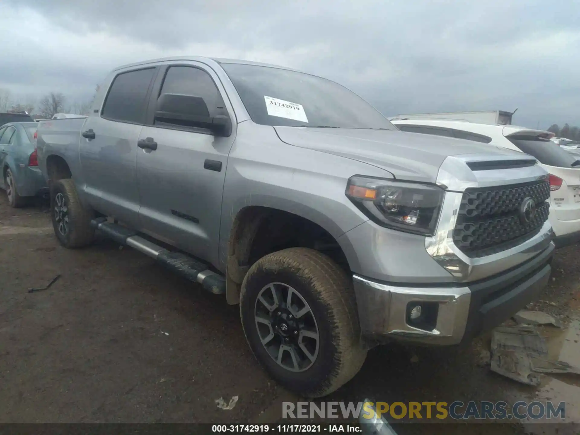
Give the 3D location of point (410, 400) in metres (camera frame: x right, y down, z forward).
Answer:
(0.73, 1.11, 2.60)

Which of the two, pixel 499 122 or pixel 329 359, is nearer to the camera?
pixel 329 359

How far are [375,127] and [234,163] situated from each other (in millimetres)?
1327

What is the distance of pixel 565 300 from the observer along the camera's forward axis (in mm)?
4152

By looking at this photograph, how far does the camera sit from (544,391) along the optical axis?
273 centimetres

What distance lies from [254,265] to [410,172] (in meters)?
1.08

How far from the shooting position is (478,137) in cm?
480

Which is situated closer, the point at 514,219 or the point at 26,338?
the point at 514,219

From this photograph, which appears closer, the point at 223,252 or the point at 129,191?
the point at 223,252

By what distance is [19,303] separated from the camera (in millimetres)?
3648

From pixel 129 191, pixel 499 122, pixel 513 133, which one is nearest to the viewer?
pixel 129 191

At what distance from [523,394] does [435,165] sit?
1690 millimetres

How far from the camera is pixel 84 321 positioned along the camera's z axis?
3.37 meters

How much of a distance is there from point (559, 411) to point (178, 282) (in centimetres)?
322

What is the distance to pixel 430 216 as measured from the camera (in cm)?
198

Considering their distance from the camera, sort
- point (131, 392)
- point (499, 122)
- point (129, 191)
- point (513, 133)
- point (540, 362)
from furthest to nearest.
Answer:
point (499, 122)
point (513, 133)
point (129, 191)
point (540, 362)
point (131, 392)

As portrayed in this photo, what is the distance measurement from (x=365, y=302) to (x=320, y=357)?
446 mm

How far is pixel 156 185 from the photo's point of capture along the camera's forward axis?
129 inches

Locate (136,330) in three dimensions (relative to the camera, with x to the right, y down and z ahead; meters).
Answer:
(-1.16, 0.86, 3.26)

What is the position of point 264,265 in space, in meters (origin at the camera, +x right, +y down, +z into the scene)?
(-0.15, 0.28, 2.47)

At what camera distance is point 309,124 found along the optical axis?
2.94 meters

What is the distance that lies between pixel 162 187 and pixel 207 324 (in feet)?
3.72

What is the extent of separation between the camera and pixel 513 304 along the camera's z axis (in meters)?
2.26
